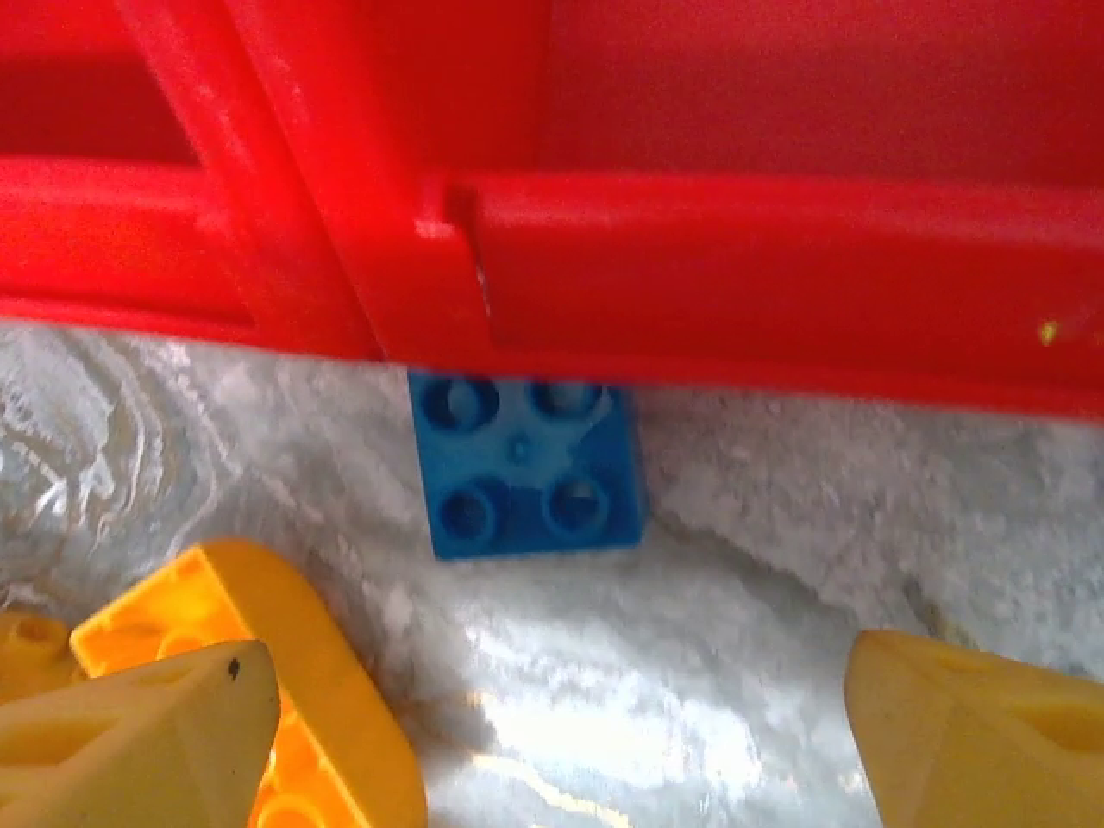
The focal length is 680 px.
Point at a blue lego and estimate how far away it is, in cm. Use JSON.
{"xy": [526, 468], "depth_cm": 9.9}
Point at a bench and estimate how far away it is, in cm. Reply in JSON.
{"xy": [759, 520], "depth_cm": 11.0}
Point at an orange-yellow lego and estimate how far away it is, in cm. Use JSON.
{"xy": [330, 692], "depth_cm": 11.0}
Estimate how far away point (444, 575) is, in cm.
12.2
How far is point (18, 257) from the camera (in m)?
0.088
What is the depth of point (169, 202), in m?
0.075
